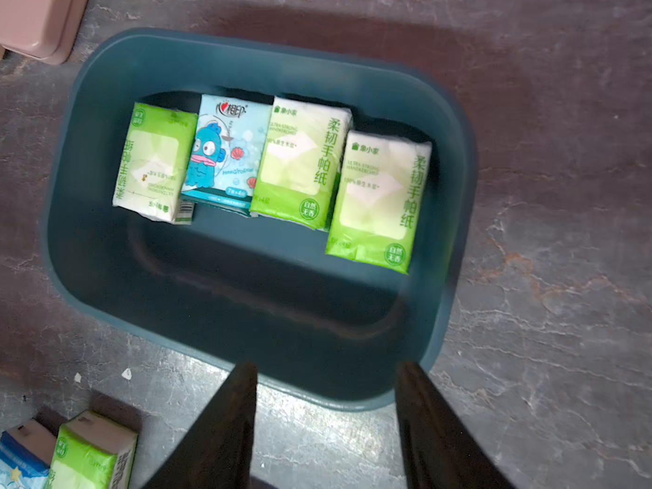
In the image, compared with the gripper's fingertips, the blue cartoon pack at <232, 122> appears higher.
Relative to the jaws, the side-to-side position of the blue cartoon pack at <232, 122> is 2.4 inches left.
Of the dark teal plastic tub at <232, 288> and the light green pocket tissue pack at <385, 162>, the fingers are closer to the light green pocket tissue pack.
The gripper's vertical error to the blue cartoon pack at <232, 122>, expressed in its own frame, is 1.5 inches up.
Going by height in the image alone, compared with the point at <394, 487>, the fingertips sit higher.
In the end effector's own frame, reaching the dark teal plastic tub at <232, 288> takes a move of 2.7 inches left, 2.8 inches down and 4.7 inches forward.
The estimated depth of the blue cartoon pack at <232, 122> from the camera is 8.4 inches.
